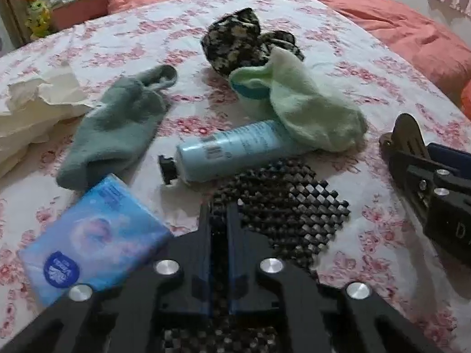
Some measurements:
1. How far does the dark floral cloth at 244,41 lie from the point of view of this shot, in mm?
190 mm
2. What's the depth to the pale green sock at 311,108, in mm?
154 mm
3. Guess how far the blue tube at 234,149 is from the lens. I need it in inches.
5.9 in
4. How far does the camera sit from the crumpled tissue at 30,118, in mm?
169 mm
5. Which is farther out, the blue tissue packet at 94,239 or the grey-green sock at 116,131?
the grey-green sock
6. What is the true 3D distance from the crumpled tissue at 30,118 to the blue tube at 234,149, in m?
0.148 m
